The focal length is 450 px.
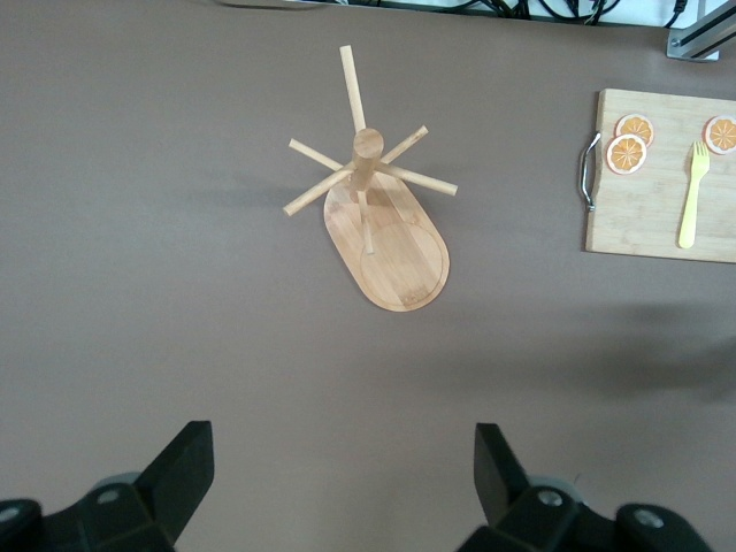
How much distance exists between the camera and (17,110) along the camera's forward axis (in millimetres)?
606

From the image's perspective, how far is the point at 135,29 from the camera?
2.006ft

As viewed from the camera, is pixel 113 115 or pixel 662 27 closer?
pixel 113 115

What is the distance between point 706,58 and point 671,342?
43.1 cm

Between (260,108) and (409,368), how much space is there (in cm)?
43.1

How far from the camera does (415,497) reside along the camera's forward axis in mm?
671

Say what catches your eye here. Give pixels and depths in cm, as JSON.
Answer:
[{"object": "rack", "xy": [385, 229], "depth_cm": 63.7}]

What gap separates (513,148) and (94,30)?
61.0 cm

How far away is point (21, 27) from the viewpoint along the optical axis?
0.602 meters

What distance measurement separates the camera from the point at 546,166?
659mm

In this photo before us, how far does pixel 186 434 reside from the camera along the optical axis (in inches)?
5.57

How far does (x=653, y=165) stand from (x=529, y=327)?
0.987 ft

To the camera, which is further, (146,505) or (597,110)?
(597,110)

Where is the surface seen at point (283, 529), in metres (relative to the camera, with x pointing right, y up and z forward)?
(-0.131, -0.371, 0.660)

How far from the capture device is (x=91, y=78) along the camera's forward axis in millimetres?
611

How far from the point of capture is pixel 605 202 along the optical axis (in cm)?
65.1

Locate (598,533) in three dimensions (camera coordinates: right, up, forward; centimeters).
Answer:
(5.2, -5.7, 10.0)

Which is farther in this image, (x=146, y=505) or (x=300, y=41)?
(x=300, y=41)
